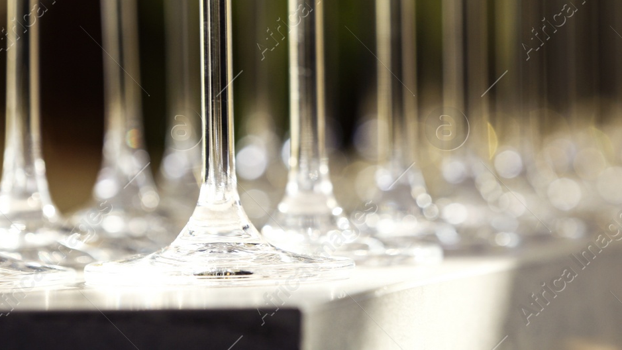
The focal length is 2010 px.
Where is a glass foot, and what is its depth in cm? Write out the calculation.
Pixel: (216, 266)
Edges: (87, 268), (352, 262)
Size in pixels = √((352 - 87)² + (268 - 262)²) = 265 px
Actual size ≈ 6.0 cm
Depth = focal length · actual size / size in pixels = 2010 · 6.0 / 265 = 45.5 cm
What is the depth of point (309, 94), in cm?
52.1
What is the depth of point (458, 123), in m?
0.663
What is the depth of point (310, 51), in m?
0.524
